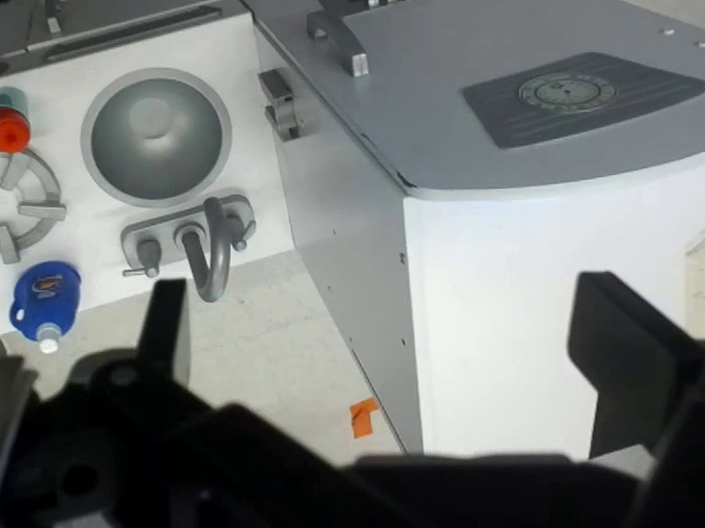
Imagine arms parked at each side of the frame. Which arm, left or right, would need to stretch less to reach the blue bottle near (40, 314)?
left
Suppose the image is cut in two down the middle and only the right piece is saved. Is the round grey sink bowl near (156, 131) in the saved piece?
no
